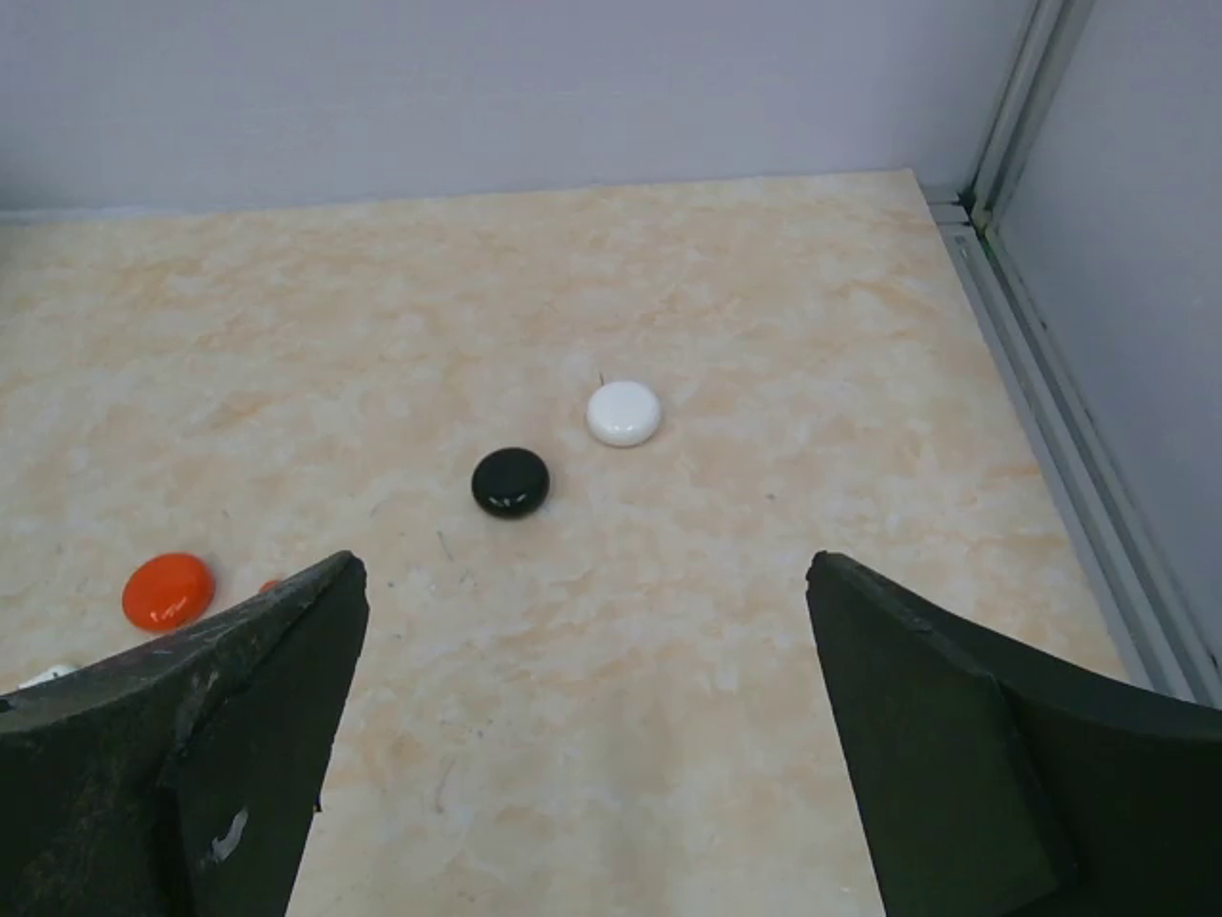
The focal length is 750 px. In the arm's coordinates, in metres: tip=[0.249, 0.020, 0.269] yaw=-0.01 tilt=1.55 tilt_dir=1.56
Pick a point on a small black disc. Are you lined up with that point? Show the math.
Small black disc: pixel (510, 482)
Spot straight below the gripper: (636, 853)
Gap right in the image ≈ -0.072 m
Gap up in the image ≈ 0.205 m
Image right, in the arm's axes = (cos(yaw), sin(yaw)) = (cos(-0.01), sin(-0.01)) = (1.000, -0.010)
Image up, in the arm's axes = (-sin(yaw), cos(yaw)) = (0.010, 1.000)
Move = gap right × image right + gap up × image up = -0.072 × (1.000, -0.010) + 0.205 × (0.010, 1.000) = (-0.070, 0.206) m
New position = tip + move = (0.249, 0.020) + (-0.070, 0.206) = (0.179, 0.226) m
Length of the move = √((-0.070)² + 0.206²) = 0.218 m
Lined up (within 0.02 m)? 0.218 ≥ 0.02, so no
